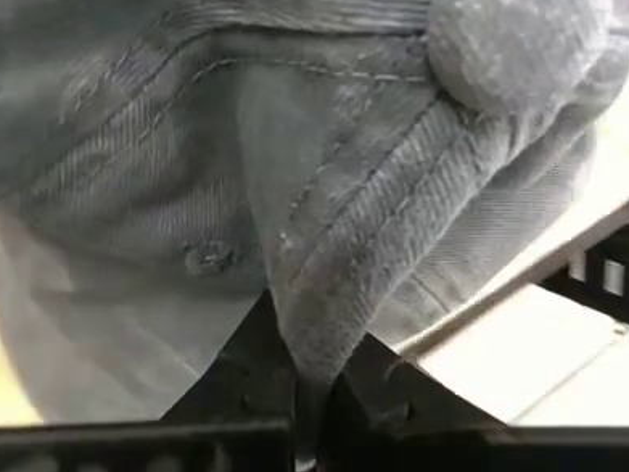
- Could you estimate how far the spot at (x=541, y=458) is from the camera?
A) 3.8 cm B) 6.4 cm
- A) 3.8 cm
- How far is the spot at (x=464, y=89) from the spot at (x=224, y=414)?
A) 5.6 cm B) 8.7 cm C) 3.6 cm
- A) 5.6 cm
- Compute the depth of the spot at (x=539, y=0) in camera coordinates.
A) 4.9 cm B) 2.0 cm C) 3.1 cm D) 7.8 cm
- D) 7.8 cm
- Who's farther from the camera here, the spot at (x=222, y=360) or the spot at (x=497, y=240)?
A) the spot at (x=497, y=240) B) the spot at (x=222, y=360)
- A) the spot at (x=497, y=240)
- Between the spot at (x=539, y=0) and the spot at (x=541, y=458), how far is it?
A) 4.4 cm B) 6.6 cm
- B) 6.6 cm
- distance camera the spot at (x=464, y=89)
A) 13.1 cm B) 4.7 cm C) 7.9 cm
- C) 7.9 cm
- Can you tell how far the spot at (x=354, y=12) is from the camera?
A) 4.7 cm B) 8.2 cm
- B) 8.2 cm
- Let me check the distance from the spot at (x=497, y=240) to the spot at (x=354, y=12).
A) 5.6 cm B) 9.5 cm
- A) 5.6 cm
